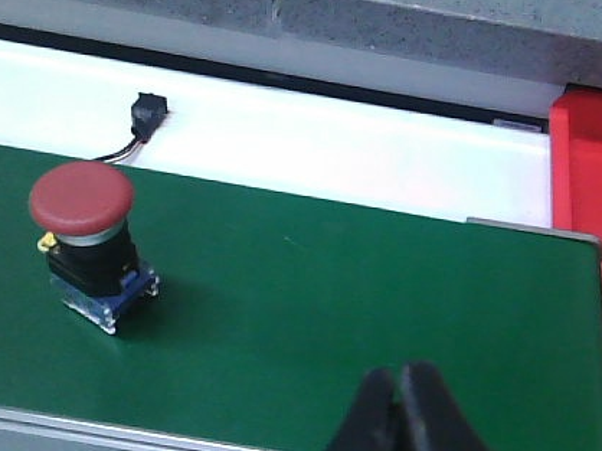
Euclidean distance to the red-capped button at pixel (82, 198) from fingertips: 21.0 cm
